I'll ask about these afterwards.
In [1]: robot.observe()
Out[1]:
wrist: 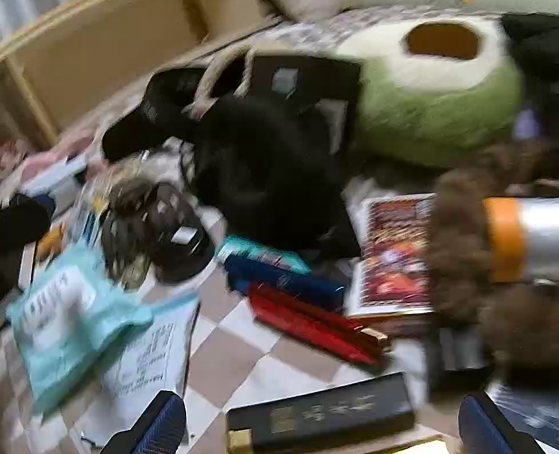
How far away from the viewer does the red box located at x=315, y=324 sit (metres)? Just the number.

0.158

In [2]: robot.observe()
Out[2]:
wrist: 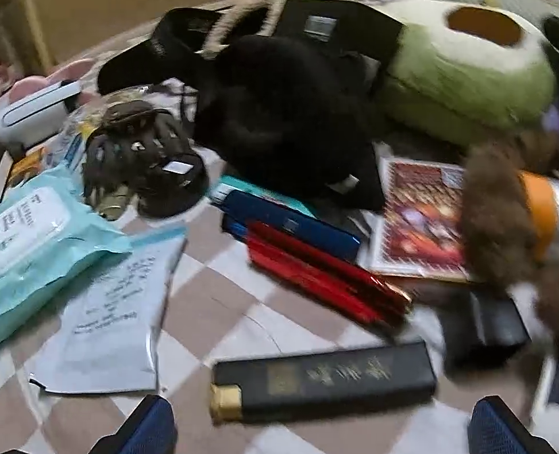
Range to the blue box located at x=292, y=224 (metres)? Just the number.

0.162

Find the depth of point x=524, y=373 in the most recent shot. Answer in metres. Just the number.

0.102

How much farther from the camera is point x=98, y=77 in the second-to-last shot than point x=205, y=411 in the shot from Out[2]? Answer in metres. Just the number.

0.751

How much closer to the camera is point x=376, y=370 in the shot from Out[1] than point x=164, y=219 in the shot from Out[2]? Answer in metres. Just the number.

0.071

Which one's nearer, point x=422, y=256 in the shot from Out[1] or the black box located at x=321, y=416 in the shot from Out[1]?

black box located at x=321, y=416 in the shot from Out[1]

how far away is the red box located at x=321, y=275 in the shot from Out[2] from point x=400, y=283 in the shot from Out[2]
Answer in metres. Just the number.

0.032

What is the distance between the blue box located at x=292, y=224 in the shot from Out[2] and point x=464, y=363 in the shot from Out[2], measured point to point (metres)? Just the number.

0.095

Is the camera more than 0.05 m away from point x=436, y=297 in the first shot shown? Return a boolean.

True

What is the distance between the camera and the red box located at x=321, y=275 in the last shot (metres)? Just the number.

0.143

